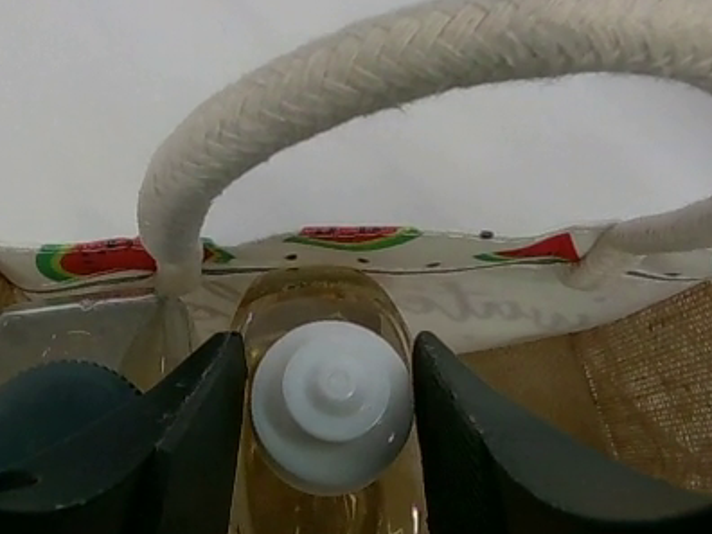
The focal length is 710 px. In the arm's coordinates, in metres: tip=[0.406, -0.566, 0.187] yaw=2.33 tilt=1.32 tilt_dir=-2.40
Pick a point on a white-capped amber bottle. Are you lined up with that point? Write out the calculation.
White-capped amber bottle: pixel (328, 524)
Going straight down, the gripper lands at: (323, 350)
Offset right in the image ~ 0.002 m
Offset up in the image ~ -0.032 m
Image right, in the arm's axes = (cos(yaw), sin(yaw)) = (cos(2.33), sin(2.33)) = (-0.688, 0.725)
Image up, in the arm's axes = (-sin(yaw), cos(yaw)) = (-0.725, -0.688)
Move = offset right * image right + offset up * image up = 0.002 * (-0.688, 0.725) + (-0.032) * (-0.725, -0.688) = (0.022, 0.023) m
New position = tip + move = (0.406, -0.566) + (0.022, 0.023) = (0.428, -0.543) m
Length of the move = sqrt(0.022**2 + 0.023**2) = 0.032 m
Lined up (within 0.02 m)? 0.032 >= 0.02, so no
